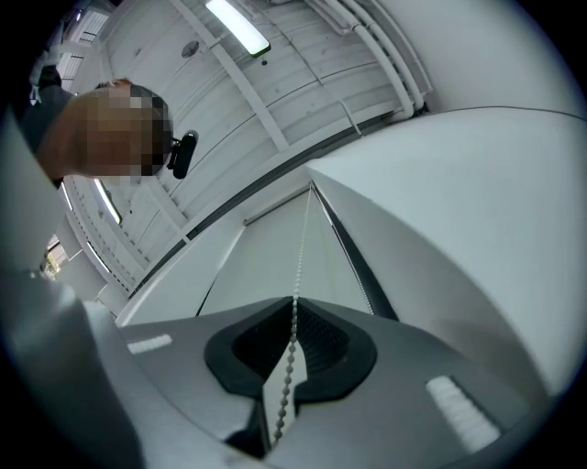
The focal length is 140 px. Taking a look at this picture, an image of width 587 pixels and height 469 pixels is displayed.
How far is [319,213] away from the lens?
709 mm

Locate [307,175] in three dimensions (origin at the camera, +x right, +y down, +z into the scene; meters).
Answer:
(0.073, -0.470, 1.098)

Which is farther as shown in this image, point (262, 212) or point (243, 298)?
point (262, 212)

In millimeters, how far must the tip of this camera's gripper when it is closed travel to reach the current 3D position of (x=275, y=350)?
42

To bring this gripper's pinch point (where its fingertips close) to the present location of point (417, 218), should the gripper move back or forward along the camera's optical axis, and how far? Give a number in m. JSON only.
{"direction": "back", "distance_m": 0.036}

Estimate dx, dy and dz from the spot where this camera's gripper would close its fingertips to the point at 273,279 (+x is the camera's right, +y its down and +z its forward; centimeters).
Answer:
(-8.4, 12.2, 37.8)

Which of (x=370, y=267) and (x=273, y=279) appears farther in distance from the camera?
(x=273, y=279)

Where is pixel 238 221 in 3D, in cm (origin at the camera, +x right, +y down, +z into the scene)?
(-54.6, -9.7, 118.2)

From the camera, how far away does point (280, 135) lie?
3.381ft

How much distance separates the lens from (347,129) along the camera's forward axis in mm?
1104

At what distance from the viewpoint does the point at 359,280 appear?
0.310 m

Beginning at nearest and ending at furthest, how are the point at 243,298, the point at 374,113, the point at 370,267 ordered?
the point at 370,267 → the point at 243,298 → the point at 374,113

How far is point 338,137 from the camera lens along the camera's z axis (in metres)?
1.151

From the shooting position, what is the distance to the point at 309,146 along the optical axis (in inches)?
41.64

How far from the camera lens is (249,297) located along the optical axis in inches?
18.27

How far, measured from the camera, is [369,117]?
90.6cm

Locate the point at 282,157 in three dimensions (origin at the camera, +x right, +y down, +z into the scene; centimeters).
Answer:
(-13.7, -64.6, 110.4)

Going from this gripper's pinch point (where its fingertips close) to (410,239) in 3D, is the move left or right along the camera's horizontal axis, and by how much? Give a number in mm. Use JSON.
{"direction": "right", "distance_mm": 78}

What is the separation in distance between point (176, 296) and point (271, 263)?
0.463 m

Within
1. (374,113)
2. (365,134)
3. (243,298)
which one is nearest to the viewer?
(243,298)

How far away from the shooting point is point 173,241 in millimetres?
1522

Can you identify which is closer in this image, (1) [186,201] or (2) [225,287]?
(2) [225,287]

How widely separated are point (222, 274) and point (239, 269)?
15.7cm

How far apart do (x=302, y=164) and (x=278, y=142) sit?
283mm

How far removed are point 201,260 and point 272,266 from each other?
460 mm

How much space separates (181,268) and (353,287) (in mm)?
747

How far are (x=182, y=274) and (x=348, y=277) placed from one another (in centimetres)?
72.6
